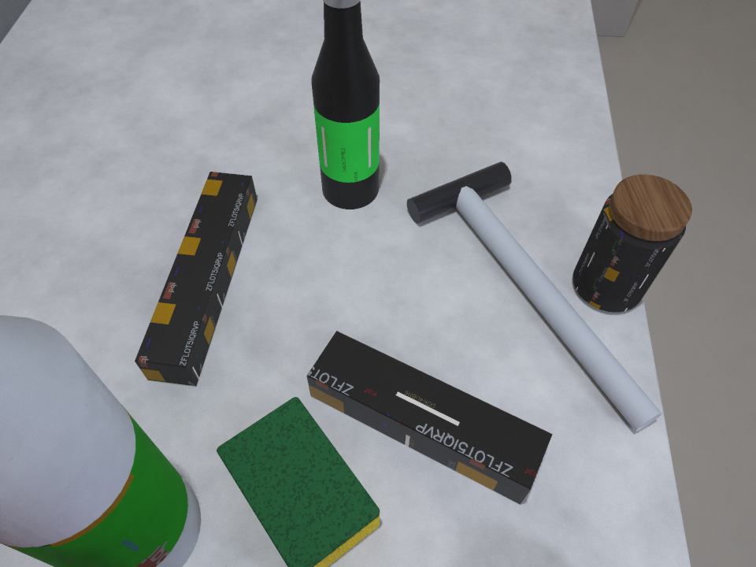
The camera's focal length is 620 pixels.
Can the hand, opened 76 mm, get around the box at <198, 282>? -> Yes.
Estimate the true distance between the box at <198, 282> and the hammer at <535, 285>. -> 300 mm.
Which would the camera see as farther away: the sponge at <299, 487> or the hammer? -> The hammer.
